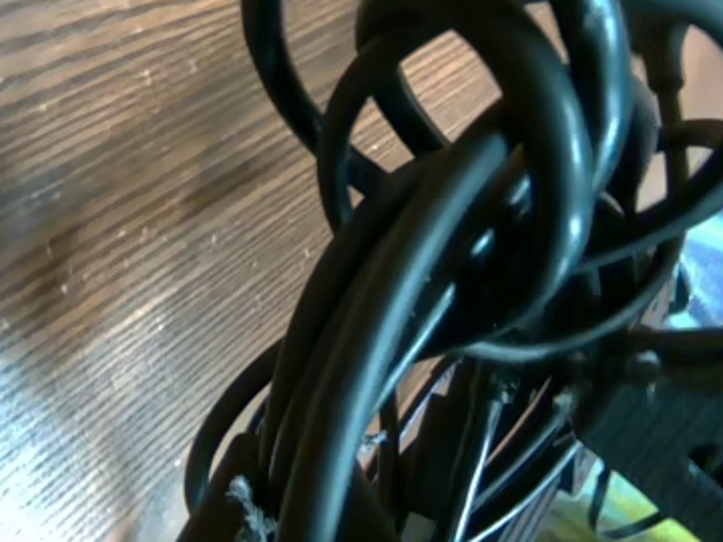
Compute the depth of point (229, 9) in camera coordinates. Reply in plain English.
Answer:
Depth: 14.7 cm.
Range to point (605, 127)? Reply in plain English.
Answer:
Depth: 7.9 cm.
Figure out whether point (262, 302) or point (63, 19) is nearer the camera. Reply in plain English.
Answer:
Going with point (63, 19).
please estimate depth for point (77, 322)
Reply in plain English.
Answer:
About 13.6 cm.
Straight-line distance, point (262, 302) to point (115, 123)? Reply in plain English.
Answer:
7.0 cm
